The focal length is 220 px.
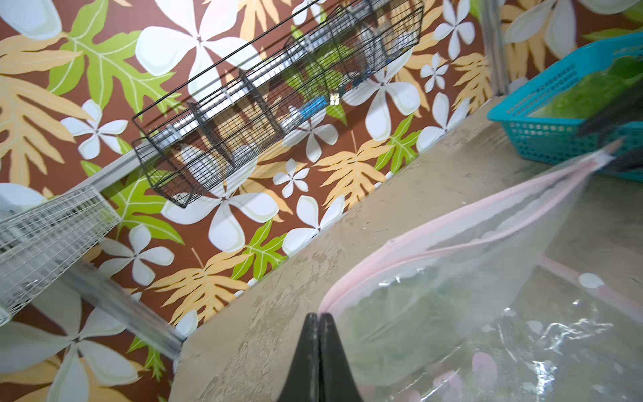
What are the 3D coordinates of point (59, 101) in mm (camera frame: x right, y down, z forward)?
(-473, -166, 408)

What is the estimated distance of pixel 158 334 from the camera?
562mm

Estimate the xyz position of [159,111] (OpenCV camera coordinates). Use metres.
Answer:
(-0.329, -0.168, 0.461)

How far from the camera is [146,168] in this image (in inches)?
18.31

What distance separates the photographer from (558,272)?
0.29 metres

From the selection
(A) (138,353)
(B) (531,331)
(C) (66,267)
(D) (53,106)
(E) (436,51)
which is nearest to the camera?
(B) (531,331)

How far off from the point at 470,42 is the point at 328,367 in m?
0.89

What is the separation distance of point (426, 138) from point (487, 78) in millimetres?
274

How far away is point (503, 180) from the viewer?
17.29 inches

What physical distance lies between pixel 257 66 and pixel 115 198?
0.40 metres

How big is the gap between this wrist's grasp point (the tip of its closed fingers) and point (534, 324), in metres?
0.31

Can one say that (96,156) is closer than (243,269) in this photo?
Yes

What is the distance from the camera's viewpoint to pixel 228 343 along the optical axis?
19.28 inches

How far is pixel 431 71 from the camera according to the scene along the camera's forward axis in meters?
0.65

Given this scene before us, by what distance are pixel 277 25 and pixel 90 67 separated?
357 mm

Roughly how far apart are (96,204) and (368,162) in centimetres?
61.8

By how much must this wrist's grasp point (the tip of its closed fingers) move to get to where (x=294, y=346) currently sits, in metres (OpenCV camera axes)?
(-0.046, 0.195, 0.305)

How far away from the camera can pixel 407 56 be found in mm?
615

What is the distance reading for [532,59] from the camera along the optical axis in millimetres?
637

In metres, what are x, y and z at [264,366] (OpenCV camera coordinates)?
(-0.099, 0.280, 0.401)

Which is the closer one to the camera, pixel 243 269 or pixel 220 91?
pixel 220 91

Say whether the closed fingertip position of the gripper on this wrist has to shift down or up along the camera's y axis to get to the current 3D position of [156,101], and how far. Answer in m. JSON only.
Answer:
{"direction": "up", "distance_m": 0.222}

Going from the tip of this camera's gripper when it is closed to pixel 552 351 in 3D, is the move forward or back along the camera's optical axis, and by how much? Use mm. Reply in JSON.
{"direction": "forward", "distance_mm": 143}

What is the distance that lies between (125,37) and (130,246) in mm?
400

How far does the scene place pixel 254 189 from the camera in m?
0.57

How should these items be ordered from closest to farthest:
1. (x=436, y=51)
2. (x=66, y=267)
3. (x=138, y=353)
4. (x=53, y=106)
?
(x=66, y=267), (x=53, y=106), (x=138, y=353), (x=436, y=51)

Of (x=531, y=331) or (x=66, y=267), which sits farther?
(x=66, y=267)
